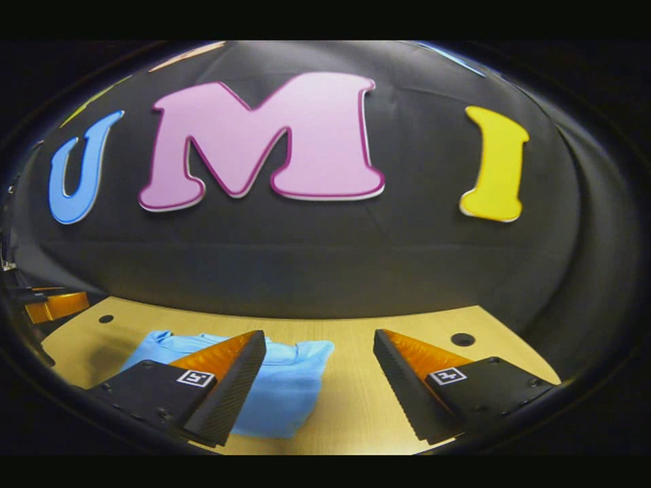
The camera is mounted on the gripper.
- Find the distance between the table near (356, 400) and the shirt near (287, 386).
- Approx. 11.1cm.
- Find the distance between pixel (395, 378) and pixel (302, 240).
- Approx. 26.2cm.
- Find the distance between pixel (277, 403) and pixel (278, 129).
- Approx. 43.8cm.
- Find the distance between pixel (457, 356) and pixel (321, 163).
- Approx. 27.5cm.
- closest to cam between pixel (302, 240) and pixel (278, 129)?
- Pixel (278, 129).
